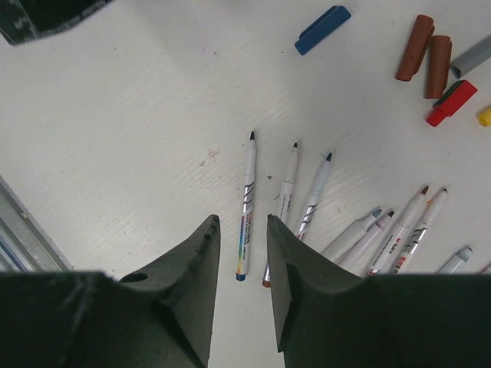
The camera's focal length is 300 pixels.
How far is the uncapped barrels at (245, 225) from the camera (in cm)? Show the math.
Actual span ≈ 13.6 cm
Edge pixels: (241, 281), (253, 130)
Span in the image = sqrt((253 - 241)^2 + (281 - 130)^2) = 151 px
Distance from the camera = focal length * actual span / span in the image = 300 * 13.6 / 151 = 27.0 cm
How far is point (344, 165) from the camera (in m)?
0.24
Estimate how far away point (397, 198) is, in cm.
24.1
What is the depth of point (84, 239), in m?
0.30
